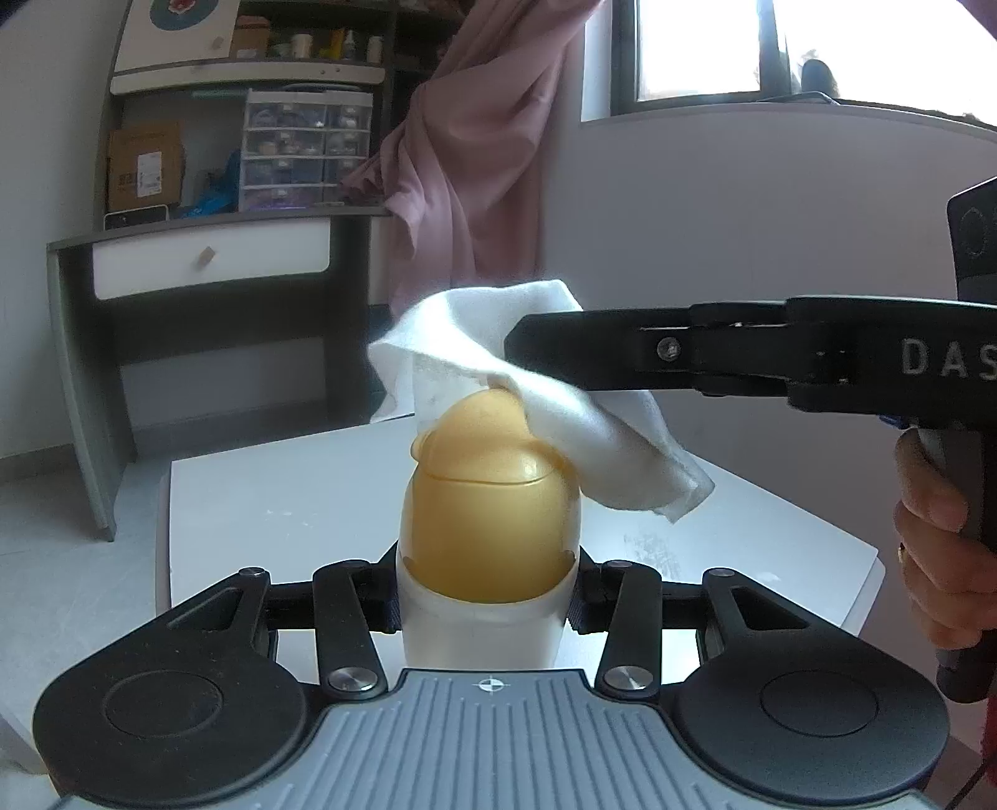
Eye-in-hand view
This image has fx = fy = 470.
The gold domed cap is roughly 0.02 meters across.
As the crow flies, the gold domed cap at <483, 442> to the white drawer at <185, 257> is 1.00 meters.
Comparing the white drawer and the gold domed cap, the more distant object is the white drawer.
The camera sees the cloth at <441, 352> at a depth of 0.11 meters.
